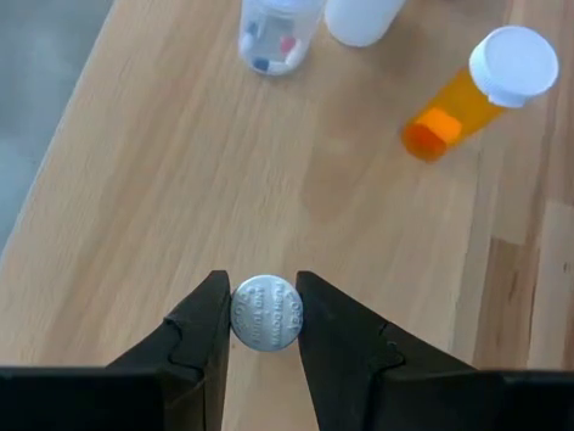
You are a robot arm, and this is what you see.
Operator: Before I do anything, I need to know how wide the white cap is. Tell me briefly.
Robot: It measures about 1.1 inches.
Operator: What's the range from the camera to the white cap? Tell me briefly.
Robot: 5.1 inches, roughly.
